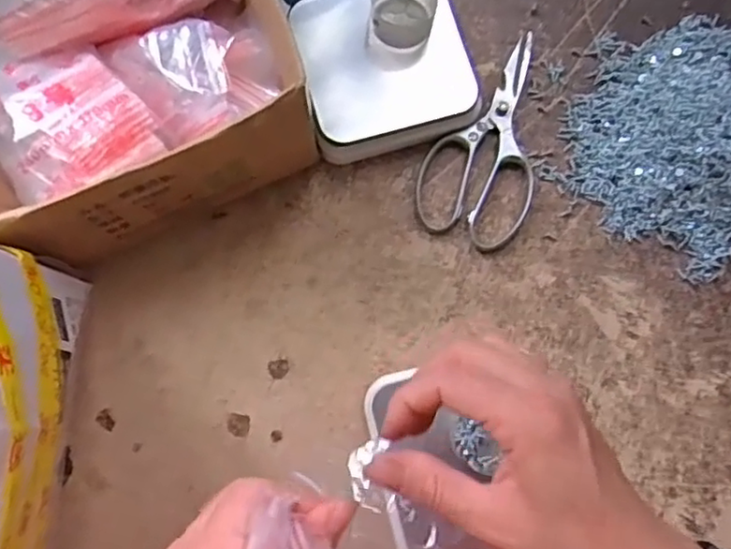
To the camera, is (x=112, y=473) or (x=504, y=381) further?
(x=112, y=473)

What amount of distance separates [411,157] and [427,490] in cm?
35.8

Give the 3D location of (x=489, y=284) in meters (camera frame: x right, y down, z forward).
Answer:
(0.106, 0.008, 0.564)

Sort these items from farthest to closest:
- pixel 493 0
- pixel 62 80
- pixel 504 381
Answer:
pixel 493 0 > pixel 62 80 > pixel 504 381

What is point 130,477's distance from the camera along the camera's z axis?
0.527 meters

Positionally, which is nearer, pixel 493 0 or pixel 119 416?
pixel 119 416

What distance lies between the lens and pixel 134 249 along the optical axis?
0.558 m

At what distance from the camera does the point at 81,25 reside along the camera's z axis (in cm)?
54.3

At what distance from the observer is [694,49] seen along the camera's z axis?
60.6cm

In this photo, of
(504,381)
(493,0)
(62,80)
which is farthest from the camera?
(493,0)

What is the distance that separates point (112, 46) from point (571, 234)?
425 millimetres

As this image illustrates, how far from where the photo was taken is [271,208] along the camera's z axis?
1.891 feet

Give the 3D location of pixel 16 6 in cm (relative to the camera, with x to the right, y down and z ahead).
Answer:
(-29.1, -22.3, 54.8)

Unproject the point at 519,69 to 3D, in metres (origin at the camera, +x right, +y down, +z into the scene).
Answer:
(0.140, -0.185, 0.599)

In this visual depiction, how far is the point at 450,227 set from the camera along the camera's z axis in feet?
1.869

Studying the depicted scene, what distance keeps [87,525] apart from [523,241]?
42.3 centimetres

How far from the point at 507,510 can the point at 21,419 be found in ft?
0.857

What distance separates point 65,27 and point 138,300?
23.2cm

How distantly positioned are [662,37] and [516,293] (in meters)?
0.280

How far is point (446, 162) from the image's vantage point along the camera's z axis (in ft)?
1.927

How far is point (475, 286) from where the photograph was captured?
56.4 cm

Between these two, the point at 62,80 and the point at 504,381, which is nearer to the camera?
the point at 504,381

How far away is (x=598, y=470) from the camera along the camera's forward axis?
0.275 meters
